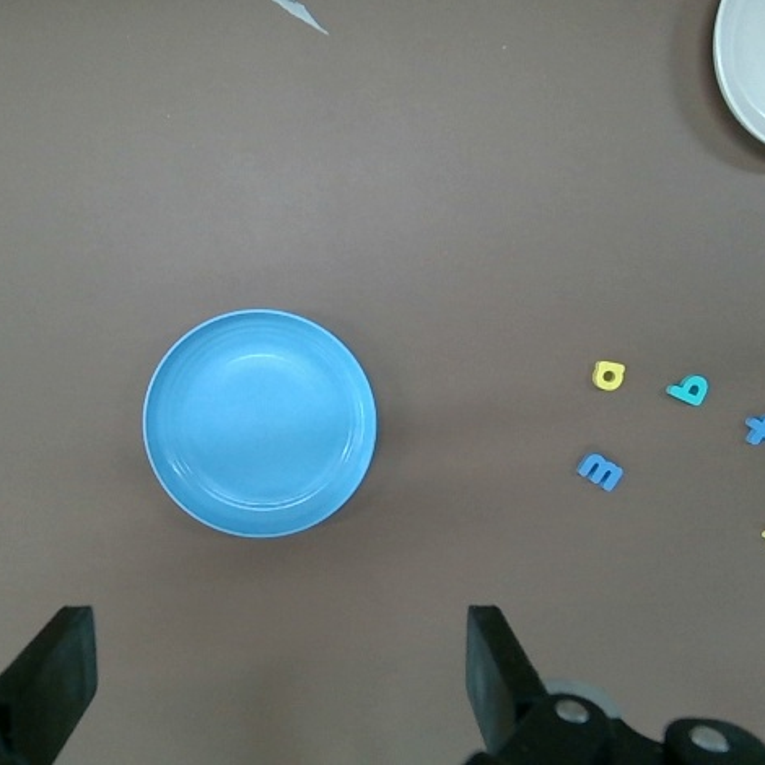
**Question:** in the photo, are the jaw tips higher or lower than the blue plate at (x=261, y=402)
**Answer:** Lower

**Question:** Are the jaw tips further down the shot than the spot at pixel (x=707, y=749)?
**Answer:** No

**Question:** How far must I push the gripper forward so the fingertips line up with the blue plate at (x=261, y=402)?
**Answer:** About 39.0 cm

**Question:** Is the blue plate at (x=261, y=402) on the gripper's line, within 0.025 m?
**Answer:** No

